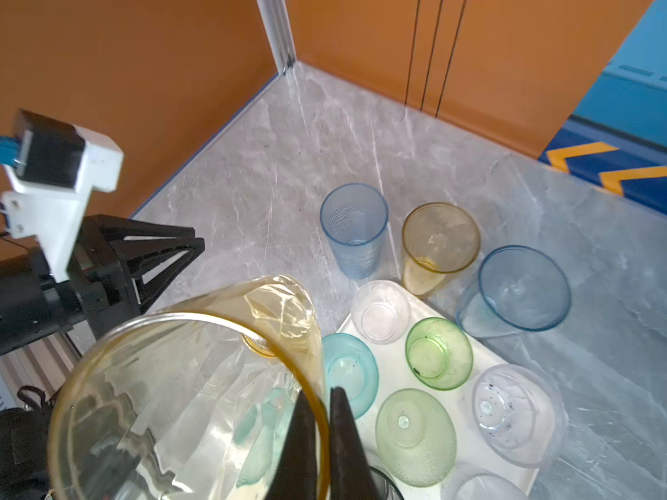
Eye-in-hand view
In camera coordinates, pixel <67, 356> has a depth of 46.4 centimeters.
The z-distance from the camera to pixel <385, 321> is 41.9 centimeters.
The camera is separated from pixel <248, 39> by 61.9 centimeters.
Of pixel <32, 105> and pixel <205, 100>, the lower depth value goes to pixel <32, 105>.
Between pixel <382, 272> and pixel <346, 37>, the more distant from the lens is pixel <346, 37>.
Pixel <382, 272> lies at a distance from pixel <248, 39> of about 57.5 centimeters.
